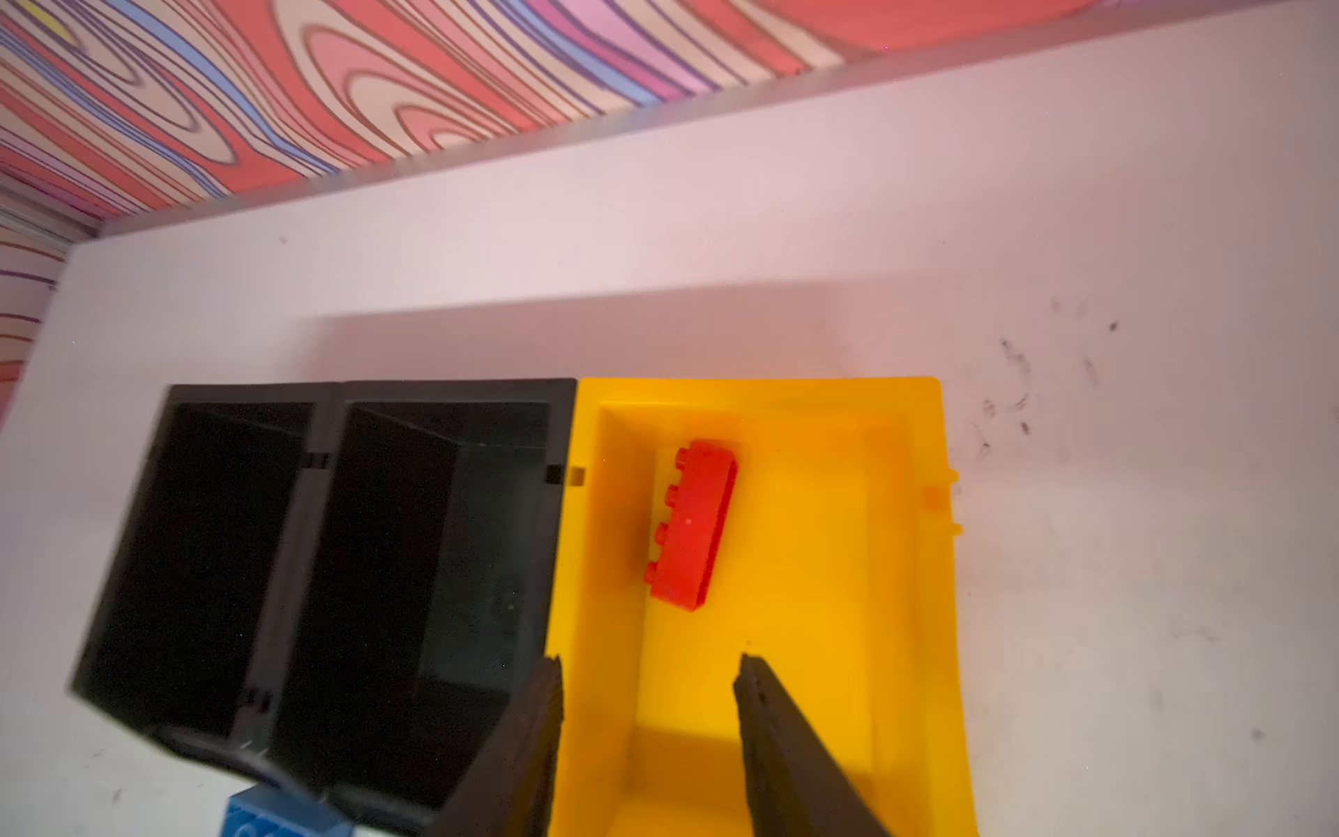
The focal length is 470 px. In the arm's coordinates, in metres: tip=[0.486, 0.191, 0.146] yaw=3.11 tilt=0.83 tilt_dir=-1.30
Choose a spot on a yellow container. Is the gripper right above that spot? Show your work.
Yellow container: at (830, 597)
Going straight down, the gripper lands at: (724, 626)
Offset right in the picture ~ 0.046 m
Offset up in the picture ~ 0.011 m
Picture right, in the arm's axes = (cos(yaw), sin(yaw)) = (cos(3.11), sin(3.11)) = (-1.000, 0.032)
Picture up, in the arm's axes = (-sin(yaw), cos(yaw)) = (-0.032, -1.000)
Move = offset right * picture right + offset up * picture up = 0.046 * (-1.000, 0.032) + 0.011 * (-0.032, -1.000) = (-0.046, -0.010) m
Goal = tip + move = (0.486, 0.191) + (-0.046, -0.010) = (0.440, 0.181) m
Distance to move = sqrt((-0.046)**2 + (-0.010)**2) = 0.047 m
Lined up (within 0.02 m)? 0.047 >= 0.02, so no
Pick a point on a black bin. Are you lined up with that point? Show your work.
Black bin: at (323, 617)
Going straight down, the gripper lands at: (724, 626)
Offset right in the picture ~ -0.160 m
Offset up in the picture ~ 0.005 m
Picture right, in the arm's axes = (cos(yaw), sin(yaw)) = (cos(3.11), sin(3.11)) = (-1.000, 0.032)
Picture up, in the arm's axes = (-sin(yaw), cos(yaw)) = (-0.032, -1.000)
Move = offset right * picture right + offset up * picture up = -0.160 * (-1.000, 0.032) + 0.005 * (-0.032, -1.000) = (0.160, -0.010) m
Goal = tip + move = (0.486, 0.191) + (0.160, -0.010) = (0.646, 0.181) m
Distance to move = sqrt(0.160**2 + (-0.010)**2) = 0.160 m
Lined up (within 0.02 m)? 0.160 >= 0.02, so no
